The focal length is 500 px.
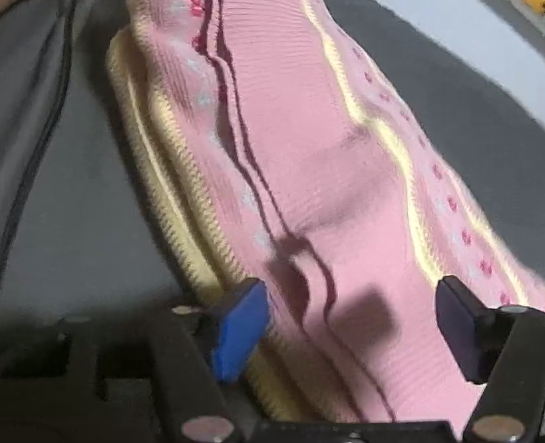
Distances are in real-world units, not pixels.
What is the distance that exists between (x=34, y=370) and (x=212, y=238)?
0.112m

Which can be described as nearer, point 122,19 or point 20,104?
point 20,104

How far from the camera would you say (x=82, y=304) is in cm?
17.3

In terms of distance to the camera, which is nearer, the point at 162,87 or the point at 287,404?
the point at 287,404

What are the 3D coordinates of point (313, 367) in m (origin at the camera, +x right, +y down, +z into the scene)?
(0.013, 0.049, 0.162)

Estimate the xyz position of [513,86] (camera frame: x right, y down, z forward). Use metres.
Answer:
(0.462, -0.258, 0.848)

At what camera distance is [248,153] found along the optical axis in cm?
19.7

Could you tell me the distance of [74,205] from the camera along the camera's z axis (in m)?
0.197

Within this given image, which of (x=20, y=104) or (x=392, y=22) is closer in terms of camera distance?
(x=20, y=104)

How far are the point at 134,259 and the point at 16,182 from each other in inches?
2.35

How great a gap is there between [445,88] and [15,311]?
1.759ft

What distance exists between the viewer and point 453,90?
1.886ft

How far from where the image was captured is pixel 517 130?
0.665 m

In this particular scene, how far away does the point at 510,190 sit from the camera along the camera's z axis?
1.490 ft

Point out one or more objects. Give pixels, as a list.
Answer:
- cable [66, 55]
- pink sweater [319, 162]

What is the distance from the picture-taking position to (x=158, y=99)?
8.16 inches

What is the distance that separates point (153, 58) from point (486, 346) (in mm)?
176

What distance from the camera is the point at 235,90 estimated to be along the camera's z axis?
7.88 inches
